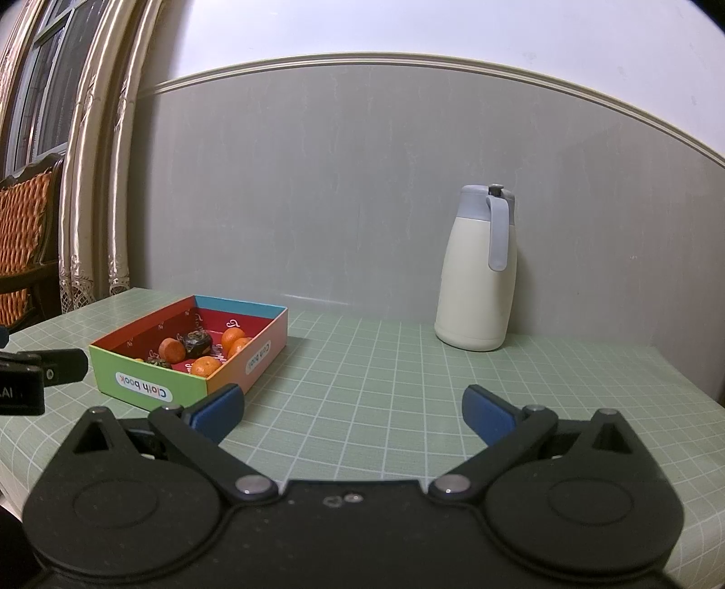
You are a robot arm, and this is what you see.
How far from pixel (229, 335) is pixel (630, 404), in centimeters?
56.6 cm
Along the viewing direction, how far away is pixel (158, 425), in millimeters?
75 mm
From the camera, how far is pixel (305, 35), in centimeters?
56.5 cm
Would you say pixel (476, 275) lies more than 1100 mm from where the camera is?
no
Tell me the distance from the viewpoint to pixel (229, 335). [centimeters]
41.9 cm
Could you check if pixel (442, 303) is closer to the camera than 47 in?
yes
